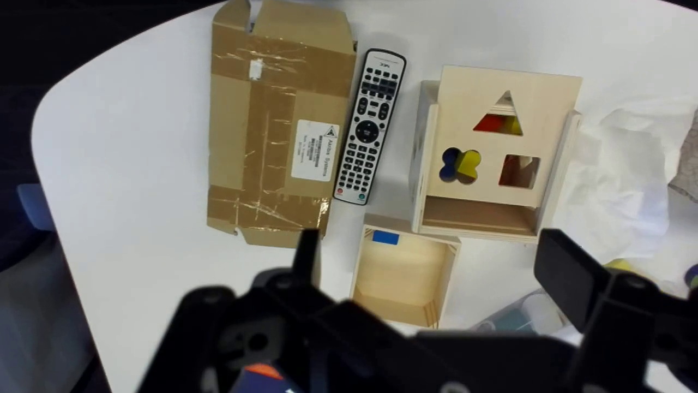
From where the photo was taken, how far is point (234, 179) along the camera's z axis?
0.501 m

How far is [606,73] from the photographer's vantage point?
47.6 centimetres

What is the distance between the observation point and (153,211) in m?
0.620

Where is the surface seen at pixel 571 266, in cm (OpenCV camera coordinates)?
(7.3, 2.3, 13.3)

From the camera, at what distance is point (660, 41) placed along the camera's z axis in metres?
0.458

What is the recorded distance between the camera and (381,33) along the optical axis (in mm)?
480

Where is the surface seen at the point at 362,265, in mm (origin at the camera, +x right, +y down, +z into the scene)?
(15, 103, 612)

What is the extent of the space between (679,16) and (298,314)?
563 mm

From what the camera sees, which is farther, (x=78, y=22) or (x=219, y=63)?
(x=78, y=22)

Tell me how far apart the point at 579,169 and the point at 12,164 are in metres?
1.863

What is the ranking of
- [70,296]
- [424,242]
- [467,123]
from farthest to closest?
[70,296], [424,242], [467,123]

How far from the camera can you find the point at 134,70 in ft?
1.748

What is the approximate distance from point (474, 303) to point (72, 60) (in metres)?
1.466

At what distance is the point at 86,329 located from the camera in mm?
1121

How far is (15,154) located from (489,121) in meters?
1.767

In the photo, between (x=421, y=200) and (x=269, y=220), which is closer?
(x=421, y=200)

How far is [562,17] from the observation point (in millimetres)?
457

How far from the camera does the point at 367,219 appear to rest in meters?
0.567

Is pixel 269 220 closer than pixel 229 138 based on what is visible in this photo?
No

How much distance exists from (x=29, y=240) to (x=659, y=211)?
120.1 centimetres

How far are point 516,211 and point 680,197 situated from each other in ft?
0.846

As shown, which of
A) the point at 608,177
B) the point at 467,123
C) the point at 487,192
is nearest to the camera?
the point at 467,123

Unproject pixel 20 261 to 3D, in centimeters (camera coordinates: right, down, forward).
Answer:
(-73.9, 14.1, 89.3)
